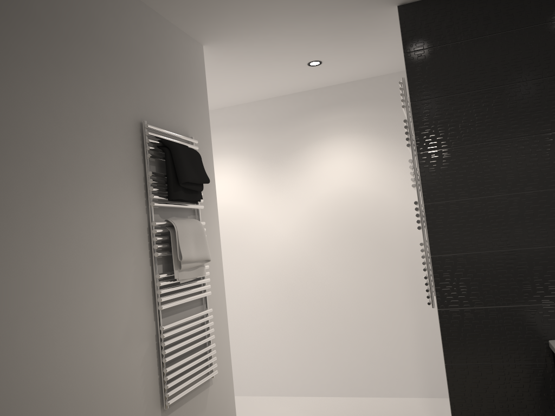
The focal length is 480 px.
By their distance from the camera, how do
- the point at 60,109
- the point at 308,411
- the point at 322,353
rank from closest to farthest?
1. the point at 60,109
2. the point at 308,411
3. the point at 322,353

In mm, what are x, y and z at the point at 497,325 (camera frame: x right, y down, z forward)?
(1111, 676, 2428)

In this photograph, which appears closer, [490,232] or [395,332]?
[490,232]

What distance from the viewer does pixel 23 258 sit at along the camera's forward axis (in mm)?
1519

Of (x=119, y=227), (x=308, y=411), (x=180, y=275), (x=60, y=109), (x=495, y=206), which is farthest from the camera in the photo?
(x=308, y=411)

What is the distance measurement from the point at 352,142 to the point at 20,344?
2966mm

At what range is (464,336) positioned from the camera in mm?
2475

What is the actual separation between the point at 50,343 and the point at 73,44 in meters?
1.11

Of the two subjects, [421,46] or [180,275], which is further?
[421,46]

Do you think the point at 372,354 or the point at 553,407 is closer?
the point at 553,407

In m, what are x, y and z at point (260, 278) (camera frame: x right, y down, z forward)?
(-0.15, 0.74, 4.13)

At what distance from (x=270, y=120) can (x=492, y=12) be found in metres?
2.07

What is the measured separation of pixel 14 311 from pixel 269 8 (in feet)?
6.27

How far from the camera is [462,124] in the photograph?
2538 mm

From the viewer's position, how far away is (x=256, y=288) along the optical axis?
4140mm

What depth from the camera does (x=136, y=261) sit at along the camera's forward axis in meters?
2.06

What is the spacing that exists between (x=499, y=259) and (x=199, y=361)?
159 centimetres

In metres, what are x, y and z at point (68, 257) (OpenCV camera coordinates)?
(-0.74, 0.23, 1.70)

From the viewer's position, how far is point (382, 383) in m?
3.74

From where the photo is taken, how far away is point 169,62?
2.55 meters

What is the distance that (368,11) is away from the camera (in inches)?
107

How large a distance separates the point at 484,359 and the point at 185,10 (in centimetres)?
236

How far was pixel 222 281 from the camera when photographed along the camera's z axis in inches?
110
